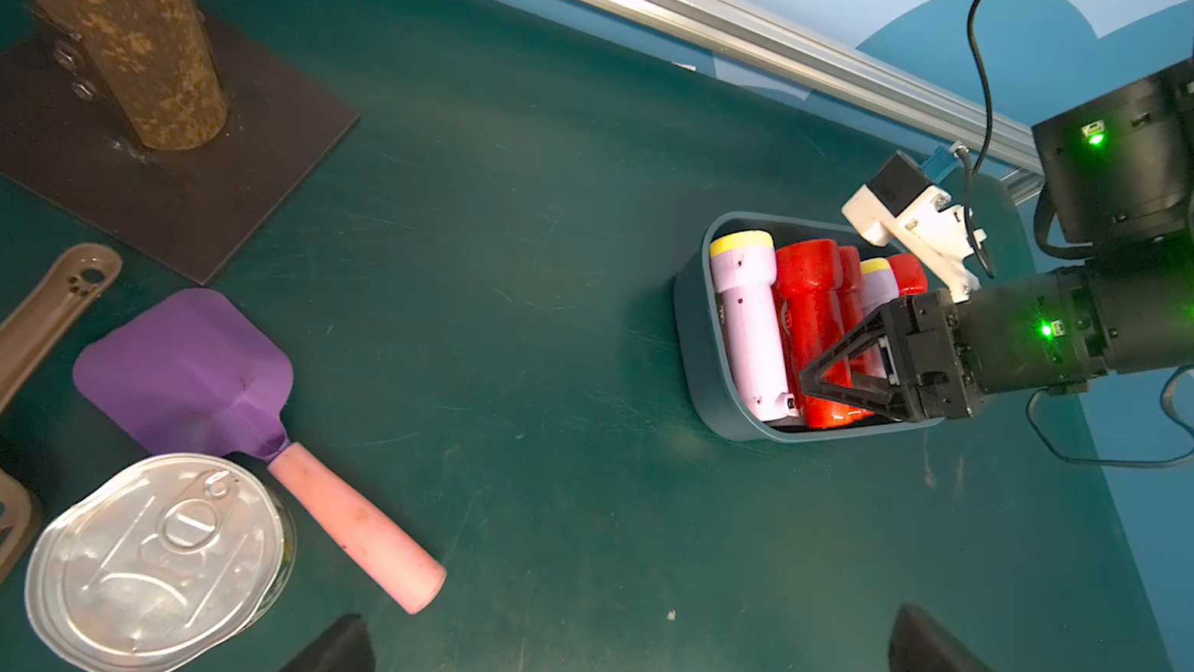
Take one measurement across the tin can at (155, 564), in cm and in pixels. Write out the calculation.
Actual span ≈ 7.1 cm
Edge pixels: (103, 485), (211, 647)
Span in pixels = √((211 − 103)² + (647 − 485)²) = 195 px
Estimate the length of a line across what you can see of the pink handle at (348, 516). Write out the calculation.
Actual span ≈ 10.0 cm
Edge pixels: (282, 453), (433, 597)
Span in pixels = √((433 − 282)² + (597 − 453)²) = 209 px
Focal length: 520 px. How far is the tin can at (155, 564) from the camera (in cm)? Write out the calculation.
Distance from the camera = focal length × actual span / span in pixels = 520 × 7.1 / 195 = 18.9 cm
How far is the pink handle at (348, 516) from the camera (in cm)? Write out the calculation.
Distance from the camera = focal length × actual span / span in pixels = 520 × 10.0 / 209 = 24.9 cm
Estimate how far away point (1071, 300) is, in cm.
25.2
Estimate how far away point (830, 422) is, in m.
0.343
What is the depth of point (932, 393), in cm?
27.9
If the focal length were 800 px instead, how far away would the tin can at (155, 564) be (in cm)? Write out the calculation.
Distance from the camera = focal length × actual span / span in pixels = 800 × 7.1 / 195 = 29.1 cm
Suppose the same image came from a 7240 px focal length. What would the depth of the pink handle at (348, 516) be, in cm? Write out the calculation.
Distance from the camera = focal length × actual span / span in pixels = 7240 × 10.0 / 209 = 346.4 cm
